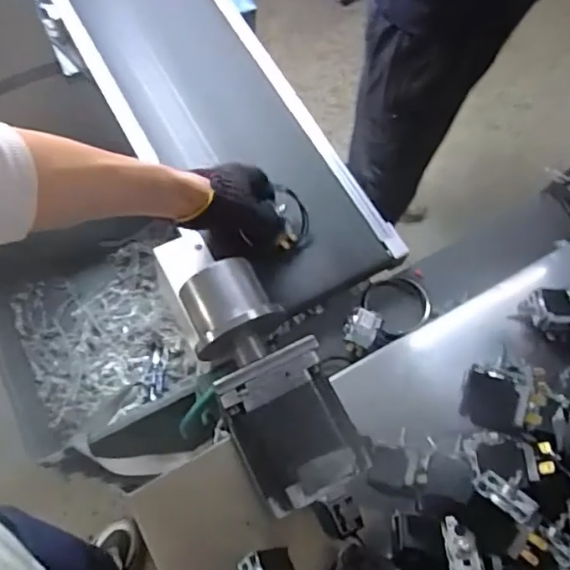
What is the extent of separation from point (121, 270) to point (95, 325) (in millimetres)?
121

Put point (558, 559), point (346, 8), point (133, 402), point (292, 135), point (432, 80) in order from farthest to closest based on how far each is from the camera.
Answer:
point (346, 8) > point (133, 402) > point (432, 80) > point (292, 135) > point (558, 559)

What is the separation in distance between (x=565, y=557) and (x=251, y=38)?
0.775m

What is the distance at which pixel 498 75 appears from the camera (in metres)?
1.932

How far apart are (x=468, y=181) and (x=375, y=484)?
5.403 ft

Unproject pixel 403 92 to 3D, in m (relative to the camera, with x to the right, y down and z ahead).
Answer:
(0.192, -0.311, 0.905)

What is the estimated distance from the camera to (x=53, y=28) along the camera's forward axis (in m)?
0.894

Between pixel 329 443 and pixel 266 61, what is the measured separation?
0.630 metres

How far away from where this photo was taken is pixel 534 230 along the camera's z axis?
819 millimetres

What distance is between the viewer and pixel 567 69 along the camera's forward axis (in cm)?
185.7

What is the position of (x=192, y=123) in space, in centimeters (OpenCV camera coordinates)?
(-13.5, -23.5, 81.6)

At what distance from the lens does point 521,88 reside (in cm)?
191.3

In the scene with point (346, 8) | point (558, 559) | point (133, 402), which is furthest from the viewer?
point (346, 8)

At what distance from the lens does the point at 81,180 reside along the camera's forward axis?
1.500 ft

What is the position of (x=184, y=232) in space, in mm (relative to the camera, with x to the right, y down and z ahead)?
(-125, -65, 700)

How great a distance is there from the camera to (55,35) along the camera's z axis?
899 millimetres

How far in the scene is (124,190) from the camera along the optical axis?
0.490 metres

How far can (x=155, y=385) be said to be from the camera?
3.294 ft

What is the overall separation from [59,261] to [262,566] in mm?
796

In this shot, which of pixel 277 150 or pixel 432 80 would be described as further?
pixel 432 80

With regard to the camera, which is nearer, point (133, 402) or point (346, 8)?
point (133, 402)

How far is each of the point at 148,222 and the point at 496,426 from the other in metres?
0.816

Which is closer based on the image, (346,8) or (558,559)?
(558,559)
